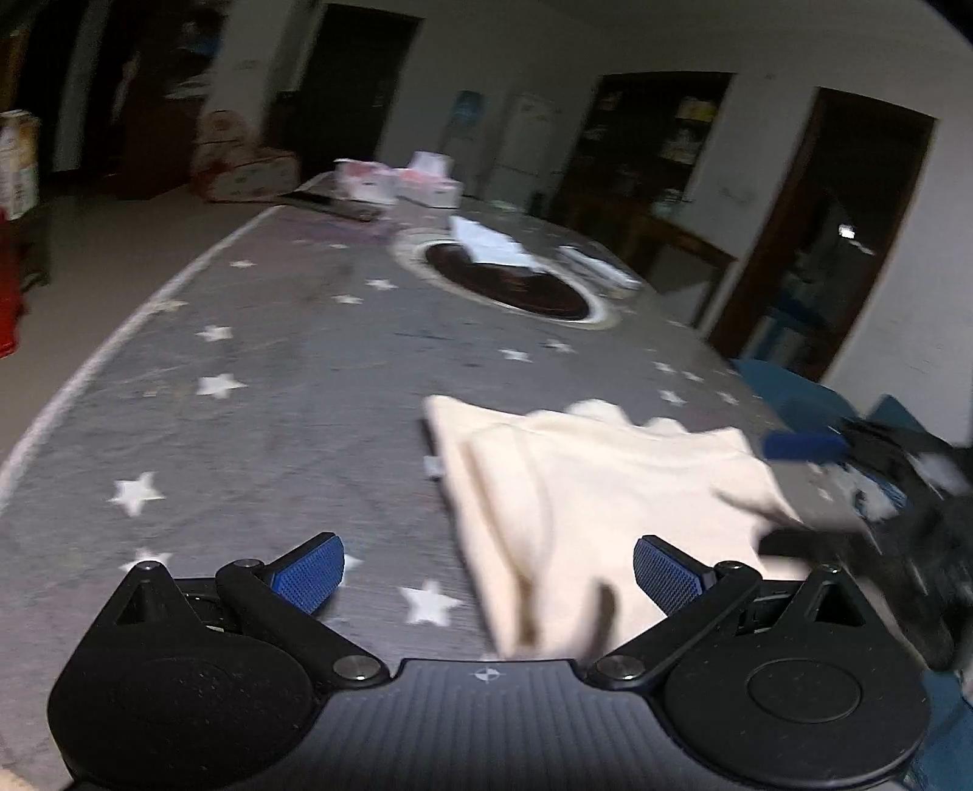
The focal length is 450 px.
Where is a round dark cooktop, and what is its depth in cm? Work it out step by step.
Position in the image: (535, 292)
Edges: (425, 255), (590, 309)
Apparent size = √((590 - 425)² + (309 - 255)²) = 174 px
Real size ≈ 22.6 cm
Distance from the camera = focal length × real size / apparent size = 450 × 22.6 / 174 = 58.4 cm
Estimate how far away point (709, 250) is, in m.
2.224
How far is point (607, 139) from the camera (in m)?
3.770
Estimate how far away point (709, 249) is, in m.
2.219
